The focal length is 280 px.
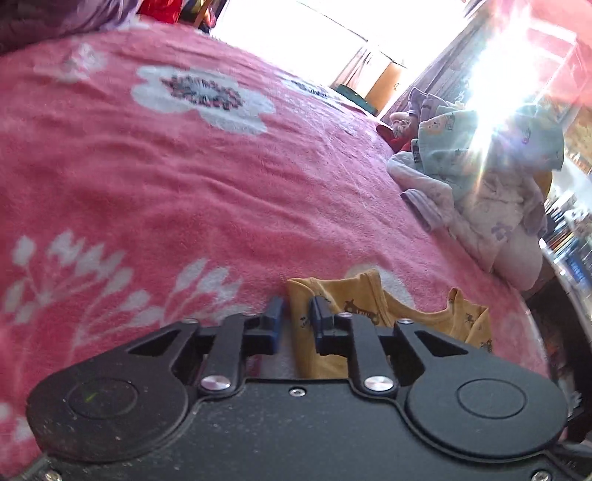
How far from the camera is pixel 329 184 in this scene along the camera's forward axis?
11.87 inches

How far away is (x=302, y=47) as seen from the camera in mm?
2727

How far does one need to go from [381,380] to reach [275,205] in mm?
179

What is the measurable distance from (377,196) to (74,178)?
0.338 m

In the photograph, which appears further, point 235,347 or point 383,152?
point 383,152

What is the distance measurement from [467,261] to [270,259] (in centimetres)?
38.2

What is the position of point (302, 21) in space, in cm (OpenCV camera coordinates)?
(5.7, -256.7, 250.1)

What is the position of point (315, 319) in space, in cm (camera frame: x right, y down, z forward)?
(0.8, 3.5, 11.5)

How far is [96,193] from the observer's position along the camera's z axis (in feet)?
0.457

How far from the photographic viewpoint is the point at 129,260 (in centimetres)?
12.9

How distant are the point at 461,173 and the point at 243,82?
442mm

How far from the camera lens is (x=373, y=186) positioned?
373 millimetres

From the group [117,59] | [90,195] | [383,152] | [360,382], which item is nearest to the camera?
[360,382]

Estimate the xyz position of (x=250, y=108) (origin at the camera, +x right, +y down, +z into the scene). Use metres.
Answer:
(-0.067, -0.187, 0.359)

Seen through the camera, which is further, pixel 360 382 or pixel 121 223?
pixel 121 223

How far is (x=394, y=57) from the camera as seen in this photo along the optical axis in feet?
9.071

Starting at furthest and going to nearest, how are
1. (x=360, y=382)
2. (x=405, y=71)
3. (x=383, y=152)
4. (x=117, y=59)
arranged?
(x=405, y=71)
(x=383, y=152)
(x=117, y=59)
(x=360, y=382)

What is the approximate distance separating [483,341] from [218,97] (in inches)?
18.12

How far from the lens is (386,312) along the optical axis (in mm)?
201

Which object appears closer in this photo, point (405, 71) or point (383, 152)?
point (383, 152)

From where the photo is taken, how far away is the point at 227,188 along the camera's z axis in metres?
0.209

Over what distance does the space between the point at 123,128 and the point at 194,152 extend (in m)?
0.072

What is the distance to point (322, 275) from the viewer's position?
0.652ft
